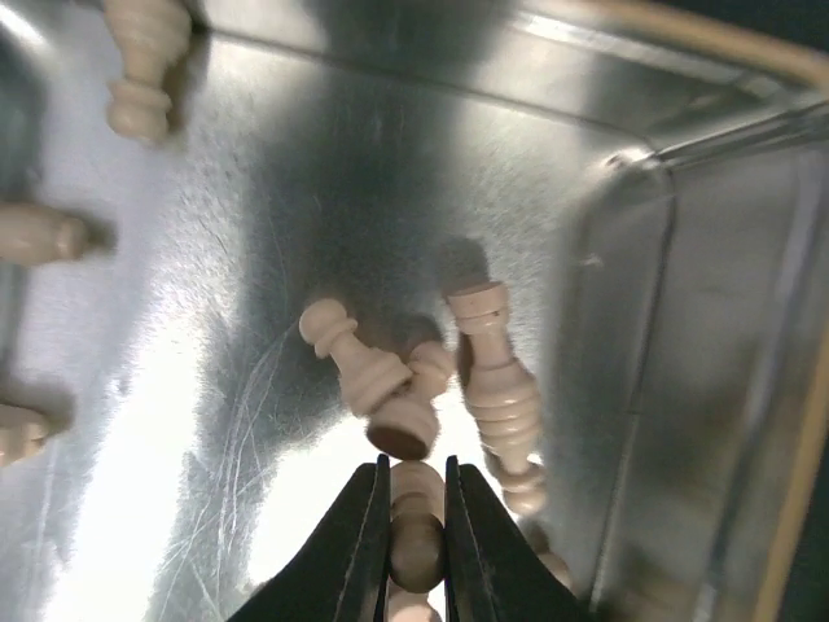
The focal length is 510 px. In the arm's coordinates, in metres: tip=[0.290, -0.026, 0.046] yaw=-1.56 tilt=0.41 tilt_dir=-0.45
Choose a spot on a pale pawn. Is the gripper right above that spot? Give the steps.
Pale pawn: at (416, 547)
Going straight down, the gripper lands at: (419, 490)
Gap right in the picture ≈ -0.003 m
Gap up in the picture ≈ -0.003 m
Picture right, in the arm's axes = (cos(yaw), sin(yaw)) = (cos(-1.56), sin(-1.56)) = (0.011, -1.000)
Picture up, in the arm's axes = (-sin(yaw), cos(yaw)) = (1.000, 0.011)
Move = gap right × picture right + gap up × picture up = -0.003 × (0.011, -1.000) + (-0.003) × (1.000, 0.011) = (-0.003, 0.003) m
Goal = tip + move = (0.290, -0.026) + (-0.003, 0.003) = (0.287, -0.023) m
Distance to move = √((-0.003)² + 0.003²) = 0.004 m
Lined up (within 0.02 m)? 0.004 < 0.02, so yes
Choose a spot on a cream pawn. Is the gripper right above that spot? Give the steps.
Cream pawn: at (501, 395)
Going straight down, the gripper lands at: (419, 490)
Gap right in the picture ≈ 0.024 m
Gap up in the picture ≈ 0.012 m
Picture right, in the arm's axes = (cos(yaw), sin(yaw)) = (cos(-1.56), sin(-1.56)) = (0.011, -1.000)
Picture up, in the arm's axes = (-sin(yaw), cos(yaw)) = (1.000, 0.011)
Move = gap right × picture right + gap up × picture up = 0.024 × (0.011, -1.000) + 0.012 × (1.000, 0.011) = (0.012, -0.024) m
Goal = tip + move = (0.290, -0.026) + (0.012, -0.024) = (0.302, -0.050) m
Distance to move = √(0.012² + (-0.024)²) = 0.027 m
Lined up (within 0.02 m)? 0.027 ≥ 0.02, so no
